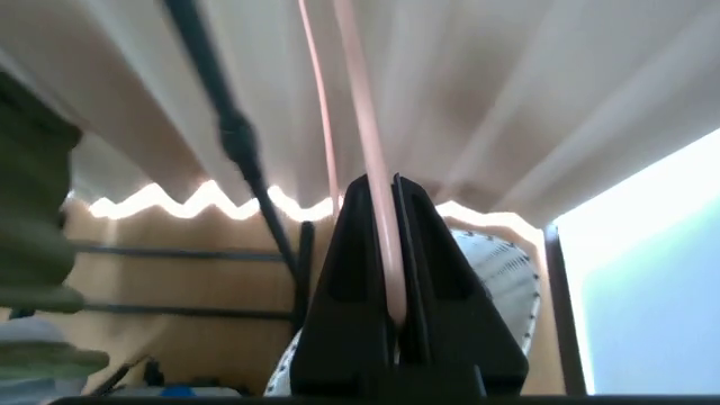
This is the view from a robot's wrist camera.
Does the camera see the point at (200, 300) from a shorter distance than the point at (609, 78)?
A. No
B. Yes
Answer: A.
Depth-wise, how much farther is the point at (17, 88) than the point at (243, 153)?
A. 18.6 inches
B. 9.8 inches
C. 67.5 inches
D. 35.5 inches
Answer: B.
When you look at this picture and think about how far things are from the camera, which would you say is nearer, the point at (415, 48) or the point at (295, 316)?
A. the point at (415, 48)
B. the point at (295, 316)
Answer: A.
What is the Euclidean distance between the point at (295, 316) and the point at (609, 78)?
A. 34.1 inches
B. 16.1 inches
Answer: A.
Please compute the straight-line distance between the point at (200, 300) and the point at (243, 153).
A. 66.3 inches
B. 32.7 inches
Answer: B.
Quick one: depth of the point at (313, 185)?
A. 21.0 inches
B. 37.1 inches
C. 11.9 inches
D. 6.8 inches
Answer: B.
